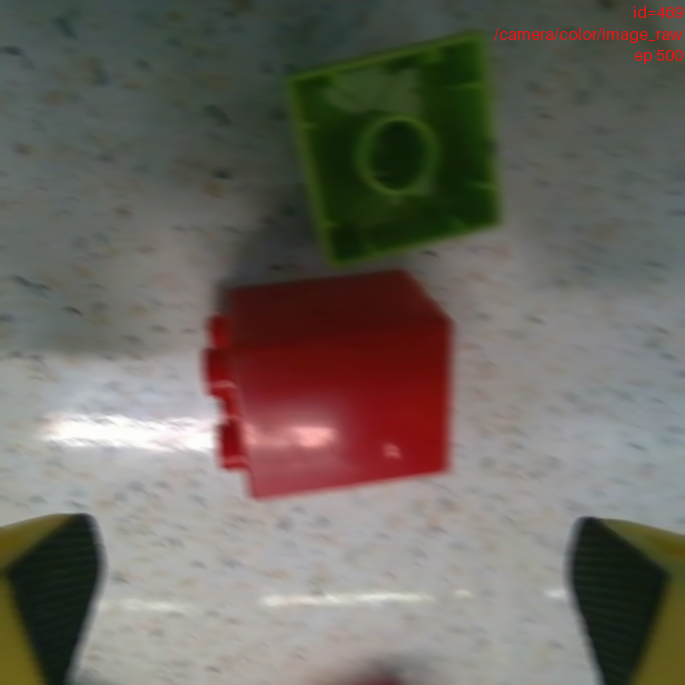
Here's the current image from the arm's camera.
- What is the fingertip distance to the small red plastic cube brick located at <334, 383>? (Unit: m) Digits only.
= 0.027
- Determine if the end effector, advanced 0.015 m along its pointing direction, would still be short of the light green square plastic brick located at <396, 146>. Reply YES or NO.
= YES
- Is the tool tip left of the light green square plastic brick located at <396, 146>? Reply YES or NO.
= YES
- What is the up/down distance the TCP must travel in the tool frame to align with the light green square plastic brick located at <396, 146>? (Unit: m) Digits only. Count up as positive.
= +0.059
